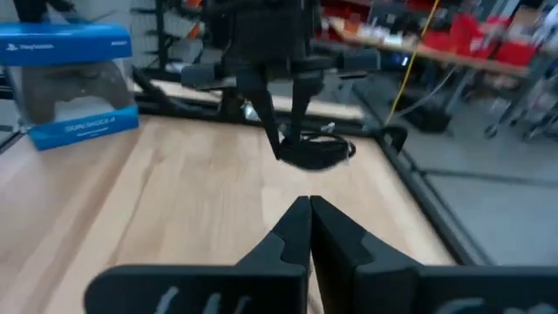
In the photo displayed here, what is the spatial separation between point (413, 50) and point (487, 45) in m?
0.70

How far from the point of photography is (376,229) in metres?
0.46

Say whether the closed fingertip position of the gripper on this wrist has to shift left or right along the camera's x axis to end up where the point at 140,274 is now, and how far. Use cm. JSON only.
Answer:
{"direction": "left", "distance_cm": 2.8}

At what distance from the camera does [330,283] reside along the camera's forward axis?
0.07m

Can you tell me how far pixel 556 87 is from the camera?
320.7 cm

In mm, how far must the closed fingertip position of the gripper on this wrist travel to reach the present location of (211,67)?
190

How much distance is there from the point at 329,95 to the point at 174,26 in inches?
64.60

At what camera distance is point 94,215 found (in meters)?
0.38

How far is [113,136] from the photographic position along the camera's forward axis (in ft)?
1.73

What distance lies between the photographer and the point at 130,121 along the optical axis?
54.8 cm

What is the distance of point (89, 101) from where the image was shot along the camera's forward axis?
484 mm

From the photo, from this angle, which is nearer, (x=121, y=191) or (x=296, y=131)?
(x=296, y=131)

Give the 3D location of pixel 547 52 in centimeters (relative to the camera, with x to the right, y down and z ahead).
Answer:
(233.6, -91.7, 242.5)

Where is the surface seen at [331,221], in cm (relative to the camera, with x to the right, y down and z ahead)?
(1.5, 1.8, 8.1)

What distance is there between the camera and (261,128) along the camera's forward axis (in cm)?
65.3

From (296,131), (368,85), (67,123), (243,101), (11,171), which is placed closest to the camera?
(296,131)

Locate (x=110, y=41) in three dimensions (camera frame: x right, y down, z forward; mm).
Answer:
(-273, -188, 449)

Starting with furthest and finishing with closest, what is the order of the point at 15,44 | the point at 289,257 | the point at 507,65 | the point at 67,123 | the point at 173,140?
the point at 507,65
the point at 173,140
the point at 67,123
the point at 15,44
the point at 289,257

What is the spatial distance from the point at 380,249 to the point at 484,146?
3.40m

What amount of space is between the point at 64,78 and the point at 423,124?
2.93 m

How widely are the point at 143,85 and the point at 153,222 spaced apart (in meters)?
0.32

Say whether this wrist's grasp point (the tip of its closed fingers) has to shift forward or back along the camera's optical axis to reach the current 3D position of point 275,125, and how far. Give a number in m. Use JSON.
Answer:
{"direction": "forward", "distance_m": 0.164}

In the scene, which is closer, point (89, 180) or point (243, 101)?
point (89, 180)

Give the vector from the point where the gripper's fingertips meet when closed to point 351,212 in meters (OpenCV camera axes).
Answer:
(0.113, 0.074, 0.373)

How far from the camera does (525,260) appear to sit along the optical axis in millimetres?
1600

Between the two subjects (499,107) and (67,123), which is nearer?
(67,123)

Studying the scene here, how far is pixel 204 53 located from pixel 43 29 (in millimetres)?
2947
